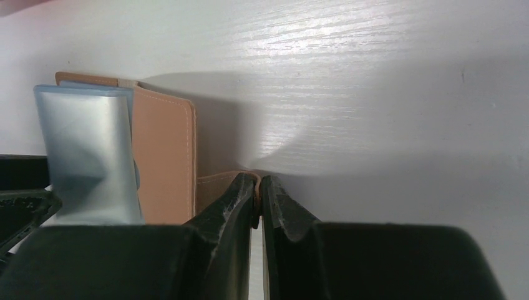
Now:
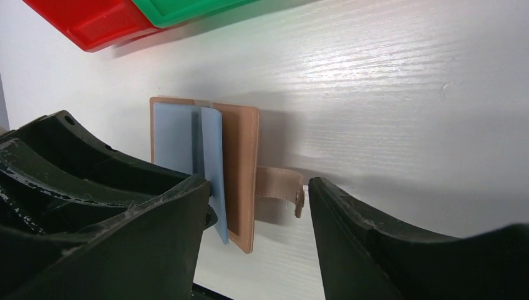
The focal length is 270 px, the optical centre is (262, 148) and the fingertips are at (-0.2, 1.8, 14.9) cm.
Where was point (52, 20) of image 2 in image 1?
out of view
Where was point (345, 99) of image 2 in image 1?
[324, 81]
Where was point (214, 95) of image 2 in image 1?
[144, 73]
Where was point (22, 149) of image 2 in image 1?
out of view
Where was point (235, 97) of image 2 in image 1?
[172, 76]
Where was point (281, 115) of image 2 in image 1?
[235, 102]
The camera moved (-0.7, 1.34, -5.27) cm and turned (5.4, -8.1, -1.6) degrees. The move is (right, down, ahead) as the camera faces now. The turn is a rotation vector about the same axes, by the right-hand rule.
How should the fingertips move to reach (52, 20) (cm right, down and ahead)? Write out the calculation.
Same point in image 1: out of view, so can't triangulate
Depth ≈ 25.3 cm
Right of the camera ≈ -20.0 cm
Down from the camera ≈ -12.2 cm
Offset = (right, down, depth) - fingertips = (-20.0, -12.2, 25.3) - (-0.2, 1.8, 14.9) = (-19.8, -14.0, 10.4) cm
Between the fingers? no
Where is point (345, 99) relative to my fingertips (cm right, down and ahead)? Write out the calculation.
Same point in image 1: (324, 81)
Lens distortion: small
Without the rotation = (324, 81) rotated by (-5.4, 8.1, 1.6) degrees = (366, 108)
Shift in x = 366 - 345 = 21 px
Pixels from centre = 366 - 262 = 104 px
Depth = (focal length * move right - pixels from centre * move ahead) / shift = (270 * (-0.7) - 104 * (-5.27)) / 21 = (-189 - (-548.08)) / 21 = 359.08 / 21 = 17.1 cm
Right of the camera = (x - centre x) * depth / focal length = (345 - 262) * 17.1 / 270 = 5.3 cm
Down from the camera = (y - centre y) * depth / focal length = (99 - 148) * 17.1 / 270 = -3.1 cm
Offset = (right, down, depth) - fingertips = (5.3, -3.1, 17.1) - (-0.2, 1.8, 14.9) = (5.5, -4.9, 2.2) cm
Between the fingers? no
